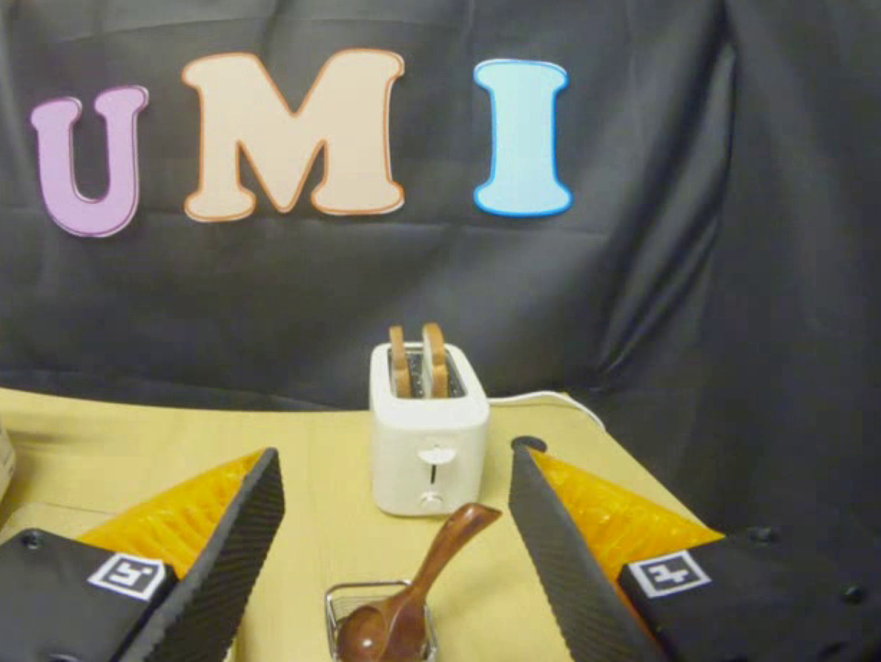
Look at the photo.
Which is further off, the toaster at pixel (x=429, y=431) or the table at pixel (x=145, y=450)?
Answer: The table.
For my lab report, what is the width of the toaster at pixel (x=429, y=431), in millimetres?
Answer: 119 mm.
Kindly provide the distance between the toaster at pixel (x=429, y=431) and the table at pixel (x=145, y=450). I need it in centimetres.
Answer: 42.8 cm.
